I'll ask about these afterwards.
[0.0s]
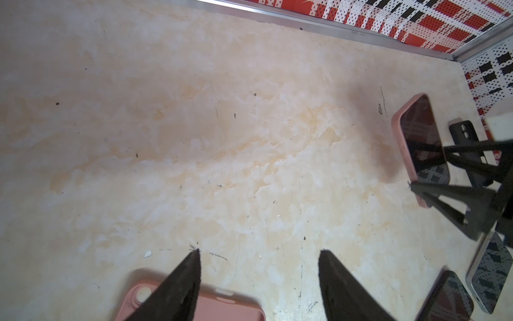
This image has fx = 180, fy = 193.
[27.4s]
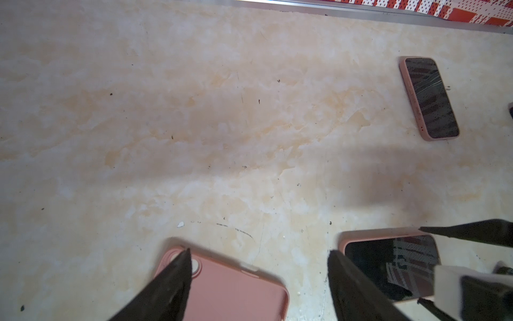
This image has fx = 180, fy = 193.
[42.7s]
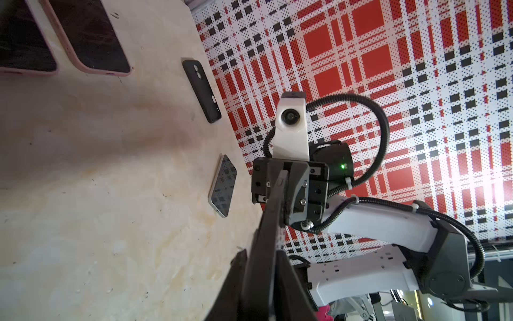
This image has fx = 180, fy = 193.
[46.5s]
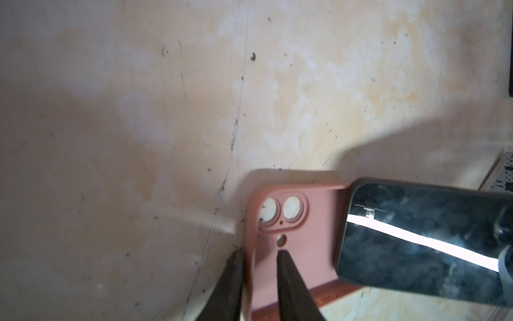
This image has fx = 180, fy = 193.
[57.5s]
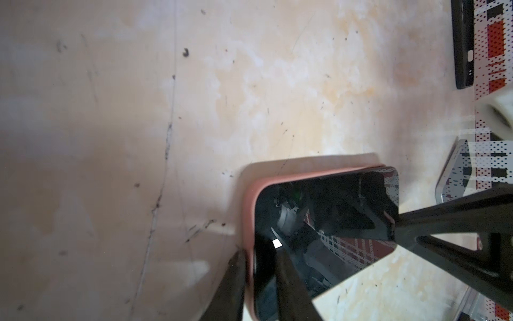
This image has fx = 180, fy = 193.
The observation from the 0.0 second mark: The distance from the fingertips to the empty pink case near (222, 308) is 6.3 inches.
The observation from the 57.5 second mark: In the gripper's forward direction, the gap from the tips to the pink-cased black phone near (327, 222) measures 1.0 inches.
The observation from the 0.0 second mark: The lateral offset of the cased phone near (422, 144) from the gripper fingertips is 8.8 inches right.
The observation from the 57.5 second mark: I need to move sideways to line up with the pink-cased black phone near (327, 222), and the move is 1.7 inches right.
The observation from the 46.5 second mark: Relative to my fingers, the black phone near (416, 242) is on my right.
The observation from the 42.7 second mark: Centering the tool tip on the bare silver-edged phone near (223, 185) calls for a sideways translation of 3.3 inches left.
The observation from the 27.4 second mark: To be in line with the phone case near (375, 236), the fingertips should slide 6.4 inches right.
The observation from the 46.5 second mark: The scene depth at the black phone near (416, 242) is 4.5 inches.
